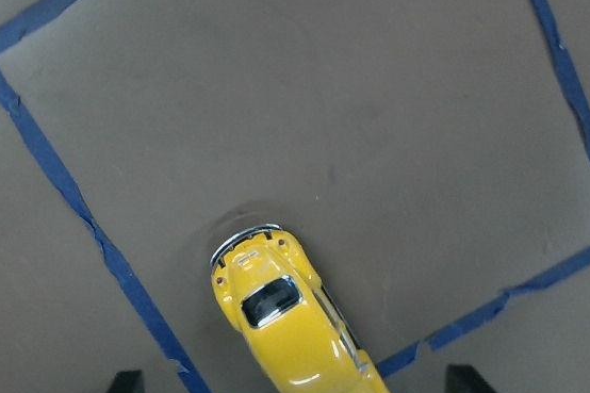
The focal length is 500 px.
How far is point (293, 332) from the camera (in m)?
0.220
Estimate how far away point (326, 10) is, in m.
0.229
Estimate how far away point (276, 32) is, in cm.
23.0
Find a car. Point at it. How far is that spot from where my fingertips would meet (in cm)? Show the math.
Where the fingertips would meet: at (290, 379), depth ≈ 16.0 cm
Car: at (272, 296), depth ≈ 22.2 cm
Forward = object depth − fingertip depth = 22.2 − 16.0 = 6.2 cm
Right of the fingertips ≈ -0.4 cm
Down from the fingertips ≈ -1.5 cm
Distance = √(forward² + right² + down²) = √(6.2² + (-0.4)² + (-1.5)²) = 6.4 cm
